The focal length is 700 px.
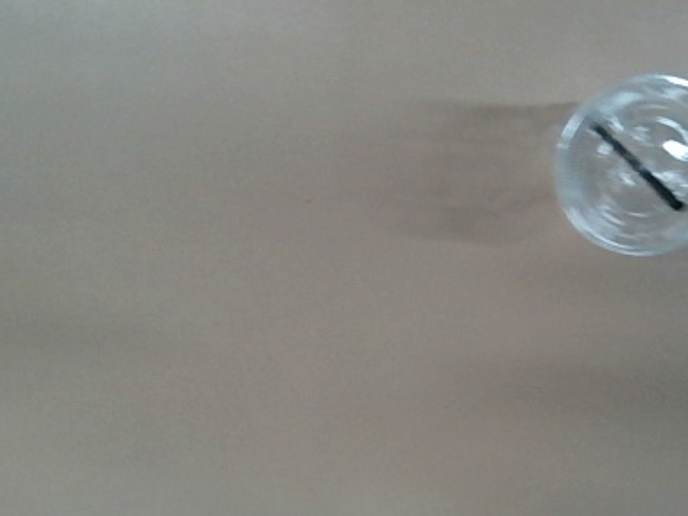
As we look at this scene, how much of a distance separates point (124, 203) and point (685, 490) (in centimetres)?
52.6

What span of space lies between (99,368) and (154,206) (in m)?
0.15

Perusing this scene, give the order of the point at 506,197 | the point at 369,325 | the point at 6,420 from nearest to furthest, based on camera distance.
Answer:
the point at 506,197 < the point at 369,325 < the point at 6,420

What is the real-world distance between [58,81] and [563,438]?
49.0cm

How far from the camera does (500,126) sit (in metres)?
0.51

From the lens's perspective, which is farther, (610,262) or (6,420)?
(6,420)

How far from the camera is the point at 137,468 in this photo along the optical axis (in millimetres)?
616

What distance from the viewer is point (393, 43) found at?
1.657 feet

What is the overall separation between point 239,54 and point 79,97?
0.13 meters

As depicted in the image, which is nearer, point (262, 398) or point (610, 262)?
point (610, 262)

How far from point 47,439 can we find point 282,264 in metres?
0.27

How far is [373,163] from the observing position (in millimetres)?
528

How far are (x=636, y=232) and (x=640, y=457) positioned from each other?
10.98 inches

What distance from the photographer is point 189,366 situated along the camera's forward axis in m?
0.58

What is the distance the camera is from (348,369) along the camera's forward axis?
57.2 centimetres

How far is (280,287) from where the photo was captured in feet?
1.84

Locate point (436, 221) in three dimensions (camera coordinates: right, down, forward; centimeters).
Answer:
(7.2, -2.8, 53.4)

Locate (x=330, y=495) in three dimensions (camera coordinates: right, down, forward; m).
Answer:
(-0.012, 0.211, 0.604)

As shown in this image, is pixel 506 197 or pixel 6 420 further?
pixel 6 420

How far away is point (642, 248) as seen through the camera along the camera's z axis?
1.249ft

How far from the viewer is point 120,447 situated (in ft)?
2.01

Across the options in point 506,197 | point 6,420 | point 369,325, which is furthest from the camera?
point 6,420

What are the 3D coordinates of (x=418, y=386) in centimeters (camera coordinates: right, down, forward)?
(6.2, 10.7, 57.0)
